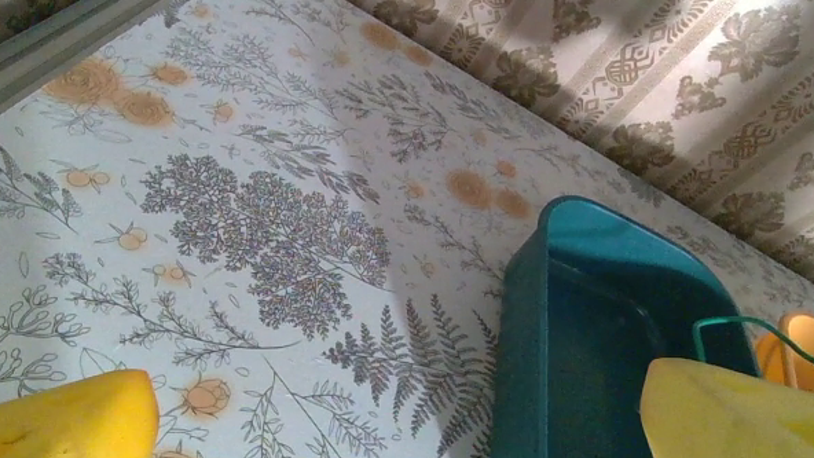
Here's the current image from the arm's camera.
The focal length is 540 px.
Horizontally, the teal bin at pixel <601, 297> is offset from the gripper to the right.
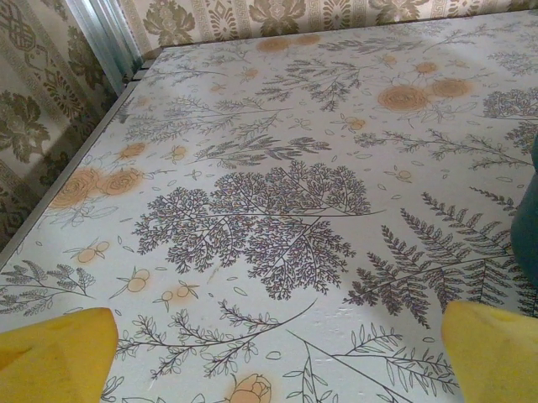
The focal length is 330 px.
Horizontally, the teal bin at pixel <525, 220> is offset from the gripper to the right.
